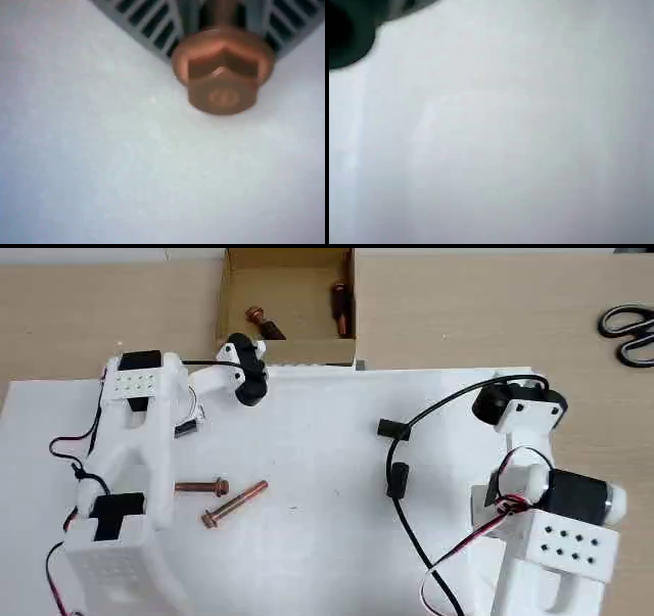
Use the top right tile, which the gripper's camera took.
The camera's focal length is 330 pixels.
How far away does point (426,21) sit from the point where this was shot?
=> 19.7 cm
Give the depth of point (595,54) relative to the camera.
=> 20.7 cm
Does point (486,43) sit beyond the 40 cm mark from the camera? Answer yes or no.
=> no
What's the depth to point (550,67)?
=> 20.8 cm
